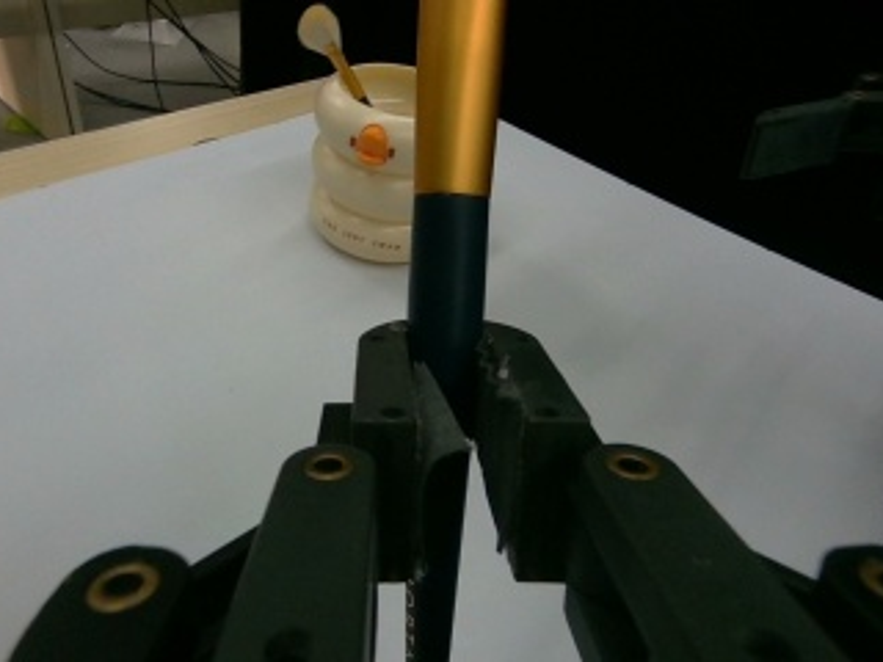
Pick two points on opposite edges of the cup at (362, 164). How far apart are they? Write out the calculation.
Actual size ≈ 12.5 cm
Endpoints: (360, 257), (365, 64)
Size in the image = √((365 − 360)² + (257 − 64)²) = 193 px
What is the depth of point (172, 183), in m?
0.426
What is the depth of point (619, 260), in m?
0.444
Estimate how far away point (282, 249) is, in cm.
38.9
